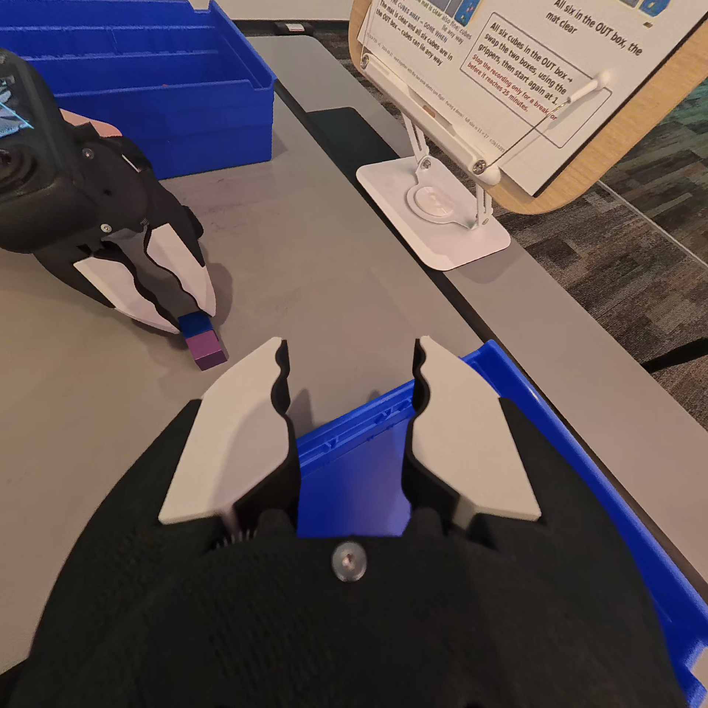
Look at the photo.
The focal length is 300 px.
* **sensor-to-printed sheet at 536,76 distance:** 24 cm
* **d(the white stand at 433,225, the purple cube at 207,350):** 35 cm
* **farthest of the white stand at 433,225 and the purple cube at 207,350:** the white stand
